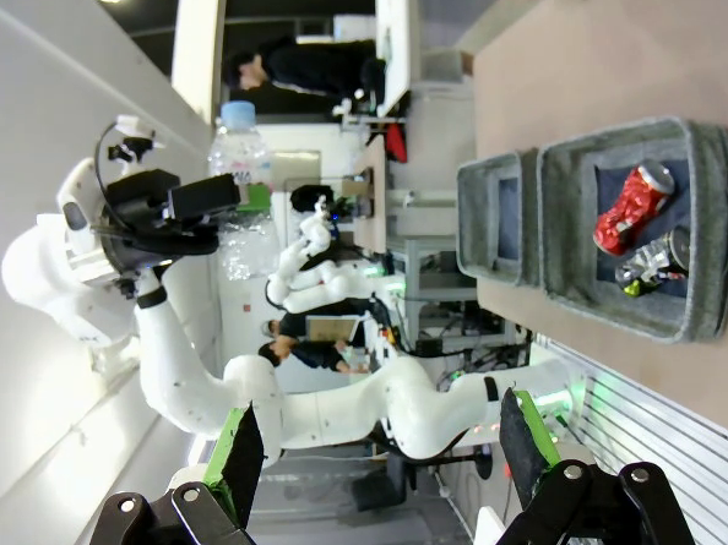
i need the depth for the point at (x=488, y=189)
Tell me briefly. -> Looks like 92.1 cm.
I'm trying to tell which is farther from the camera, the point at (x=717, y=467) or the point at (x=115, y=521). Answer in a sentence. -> I think the point at (x=717, y=467).
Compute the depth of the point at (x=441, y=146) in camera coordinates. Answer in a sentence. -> It's about 388.1 cm away.
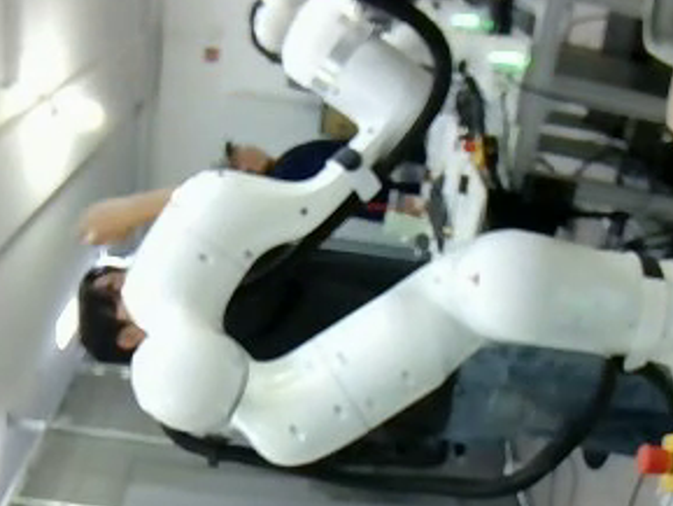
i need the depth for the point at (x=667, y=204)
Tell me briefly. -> Looks like 246.4 cm.
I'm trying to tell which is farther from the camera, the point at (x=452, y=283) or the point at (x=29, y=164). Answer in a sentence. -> I think the point at (x=29, y=164).
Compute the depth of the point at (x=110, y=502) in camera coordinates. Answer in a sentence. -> It's about 393.6 cm away.
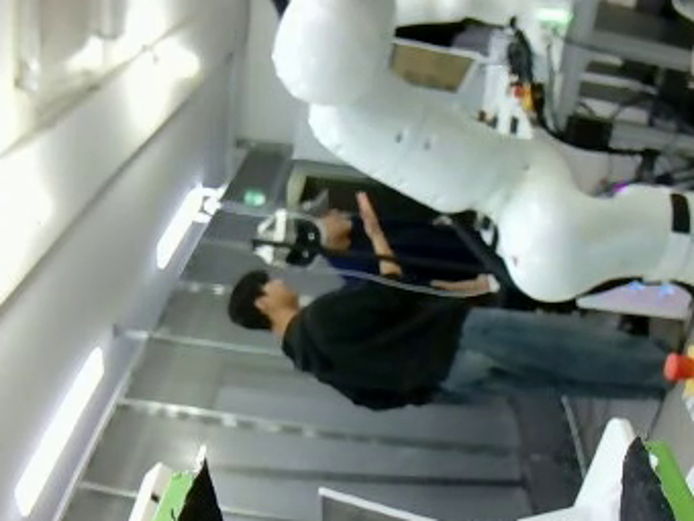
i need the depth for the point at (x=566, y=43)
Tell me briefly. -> Looks like 212.3 cm.
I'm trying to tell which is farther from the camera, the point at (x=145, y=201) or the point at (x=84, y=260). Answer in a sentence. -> I think the point at (x=145, y=201).
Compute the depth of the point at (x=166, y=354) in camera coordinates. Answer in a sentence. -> It's about 433.8 cm away.
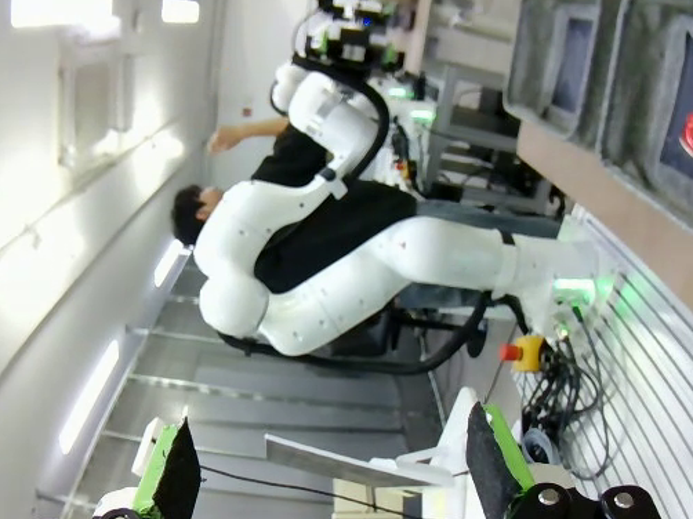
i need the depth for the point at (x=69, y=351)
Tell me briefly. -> Looks like 278.3 cm.
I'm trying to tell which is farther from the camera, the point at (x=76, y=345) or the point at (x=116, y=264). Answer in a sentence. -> I think the point at (x=116, y=264).
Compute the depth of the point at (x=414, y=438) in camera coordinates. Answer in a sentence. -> It's about 409.1 cm away.
